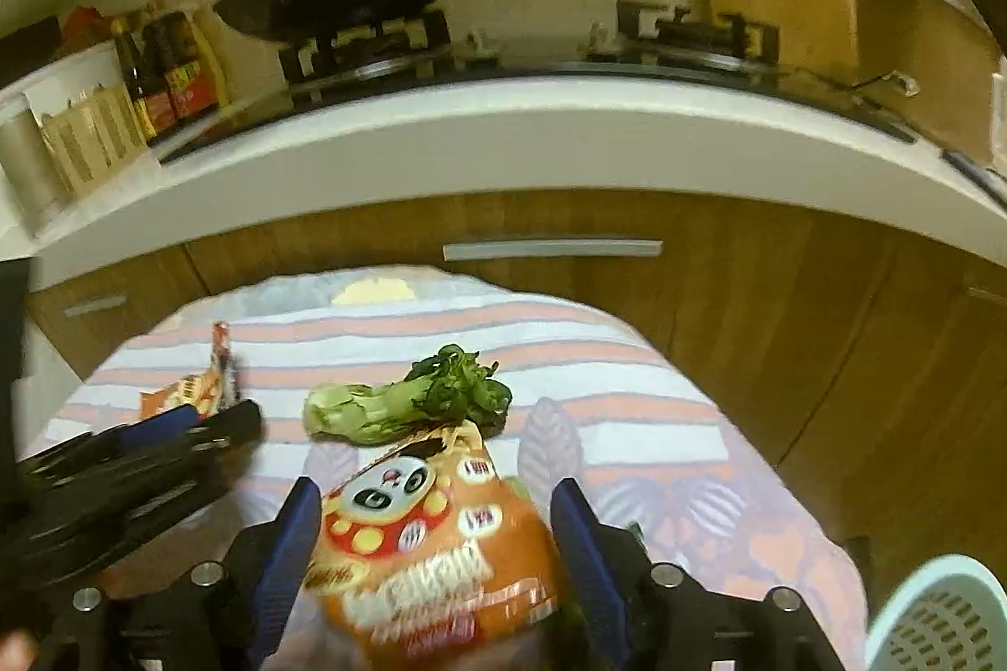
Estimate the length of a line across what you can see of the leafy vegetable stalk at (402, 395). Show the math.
Real size ≈ 9.6 cm
Opposite edges: (304, 403), (509, 388)
Size in the image = √((509 - 304)² + (403 - 388)²) = 206 px
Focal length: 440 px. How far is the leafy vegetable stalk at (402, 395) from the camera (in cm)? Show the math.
Distance from the camera = focal length · real size / size in the image = 440 · 9.6 / 206 = 20.5 cm
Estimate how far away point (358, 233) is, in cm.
28.9
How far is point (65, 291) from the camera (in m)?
0.373
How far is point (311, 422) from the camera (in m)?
0.205
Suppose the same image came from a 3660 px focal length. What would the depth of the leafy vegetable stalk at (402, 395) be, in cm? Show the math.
Distance from the camera = focal length · real size / size in the image = 3660 · 9.6 / 206 = 170.6 cm
